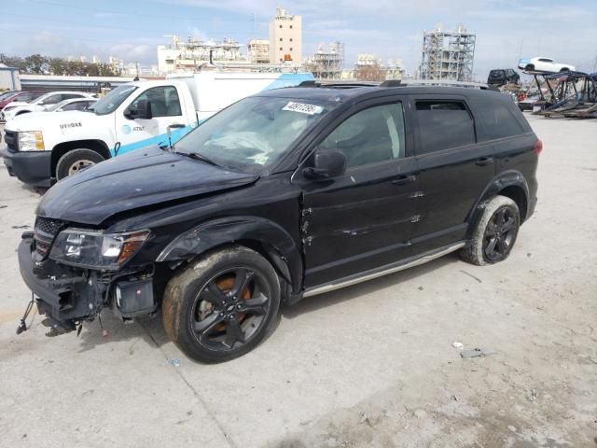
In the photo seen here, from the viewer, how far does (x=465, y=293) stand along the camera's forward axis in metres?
4.35

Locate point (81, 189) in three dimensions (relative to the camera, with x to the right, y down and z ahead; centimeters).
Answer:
(-145, -23, 313)

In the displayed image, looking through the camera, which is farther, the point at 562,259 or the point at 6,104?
the point at 6,104

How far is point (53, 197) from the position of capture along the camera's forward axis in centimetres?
321

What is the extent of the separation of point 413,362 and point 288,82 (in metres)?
8.83

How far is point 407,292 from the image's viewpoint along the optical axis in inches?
171

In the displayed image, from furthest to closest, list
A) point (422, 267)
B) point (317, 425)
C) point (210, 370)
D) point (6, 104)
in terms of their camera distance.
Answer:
point (6, 104), point (422, 267), point (210, 370), point (317, 425)

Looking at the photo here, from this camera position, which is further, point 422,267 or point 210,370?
point 422,267

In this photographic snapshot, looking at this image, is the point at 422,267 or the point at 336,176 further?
the point at 422,267

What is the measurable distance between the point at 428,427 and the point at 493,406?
1.58ft

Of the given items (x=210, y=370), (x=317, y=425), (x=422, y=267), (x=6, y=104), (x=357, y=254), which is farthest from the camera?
(x=6, y=104)

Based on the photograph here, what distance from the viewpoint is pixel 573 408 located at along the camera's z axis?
282 cm

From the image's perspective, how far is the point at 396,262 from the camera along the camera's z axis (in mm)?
4031

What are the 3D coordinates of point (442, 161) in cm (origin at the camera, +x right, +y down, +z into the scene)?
(127, -55, 411)

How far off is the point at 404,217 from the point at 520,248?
2420mm

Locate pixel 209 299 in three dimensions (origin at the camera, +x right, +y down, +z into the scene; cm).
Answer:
(-57, 48, 301)

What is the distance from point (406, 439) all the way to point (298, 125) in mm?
2238

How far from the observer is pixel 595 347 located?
3.49 m

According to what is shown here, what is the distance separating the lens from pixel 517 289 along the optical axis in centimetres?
445

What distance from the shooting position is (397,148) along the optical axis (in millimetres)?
3865

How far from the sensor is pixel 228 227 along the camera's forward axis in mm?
2961

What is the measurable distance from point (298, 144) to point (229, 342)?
1.46 m

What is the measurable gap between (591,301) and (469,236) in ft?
3.93
